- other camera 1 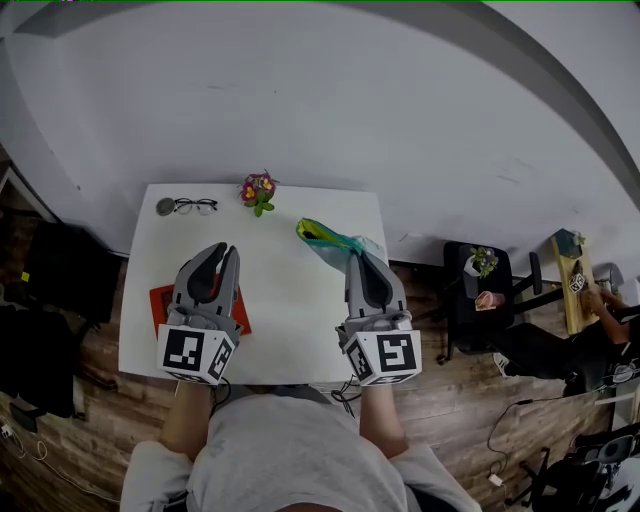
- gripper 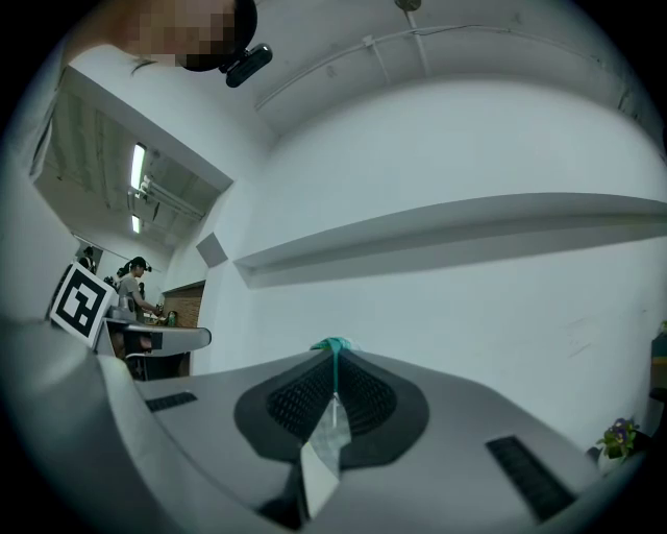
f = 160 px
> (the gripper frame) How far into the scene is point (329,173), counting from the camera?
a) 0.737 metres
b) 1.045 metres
a
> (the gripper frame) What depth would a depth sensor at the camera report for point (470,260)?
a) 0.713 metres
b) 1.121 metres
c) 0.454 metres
c
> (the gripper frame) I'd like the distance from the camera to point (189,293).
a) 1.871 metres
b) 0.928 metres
a
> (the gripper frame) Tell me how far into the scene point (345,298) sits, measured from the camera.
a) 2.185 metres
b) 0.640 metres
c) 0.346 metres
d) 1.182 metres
b
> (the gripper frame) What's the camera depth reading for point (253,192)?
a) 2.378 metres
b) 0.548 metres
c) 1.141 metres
c
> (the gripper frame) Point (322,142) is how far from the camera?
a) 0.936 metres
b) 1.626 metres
a
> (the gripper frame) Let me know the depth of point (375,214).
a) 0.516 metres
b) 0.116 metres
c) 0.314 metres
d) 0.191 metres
a
